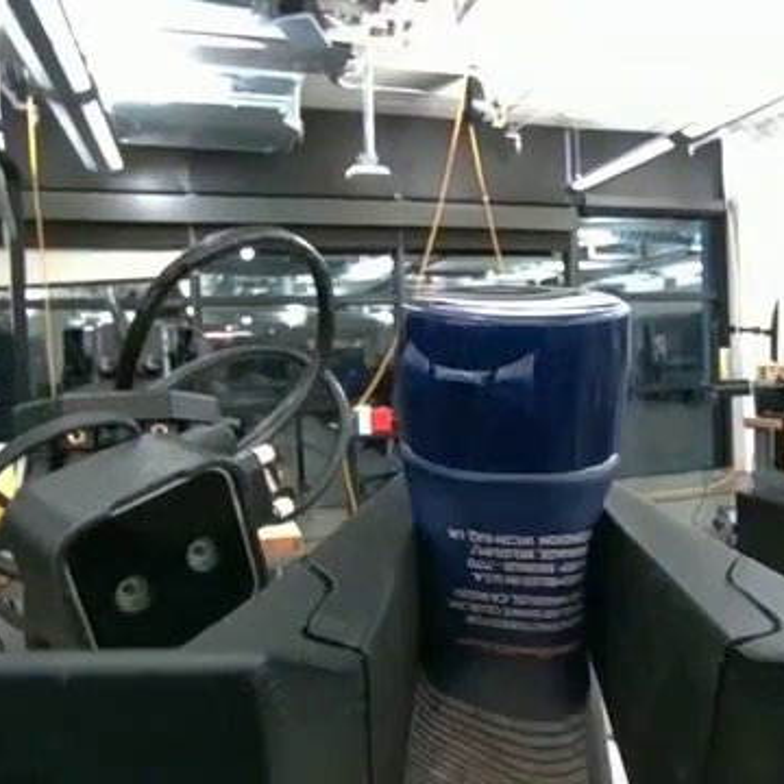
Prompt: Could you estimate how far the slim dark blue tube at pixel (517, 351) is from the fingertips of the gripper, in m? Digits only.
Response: 0.035

